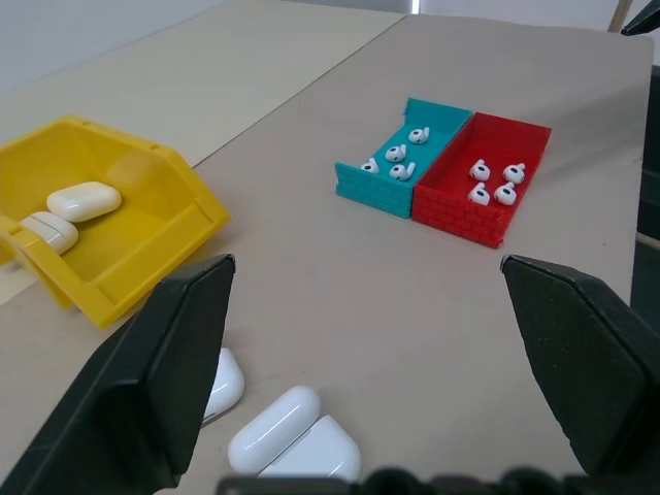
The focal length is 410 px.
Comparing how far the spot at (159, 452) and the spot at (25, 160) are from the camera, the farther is the spot at (25, 160).
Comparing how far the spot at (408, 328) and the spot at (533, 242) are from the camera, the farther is the spot at (533, 242).
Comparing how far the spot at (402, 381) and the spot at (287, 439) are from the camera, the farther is the spot at (402, 381).
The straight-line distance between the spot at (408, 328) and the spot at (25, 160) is 31.5 centimetres.
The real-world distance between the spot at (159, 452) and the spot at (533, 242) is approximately 29.5 centimetres.
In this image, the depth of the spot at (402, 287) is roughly 27.4 centimetres.
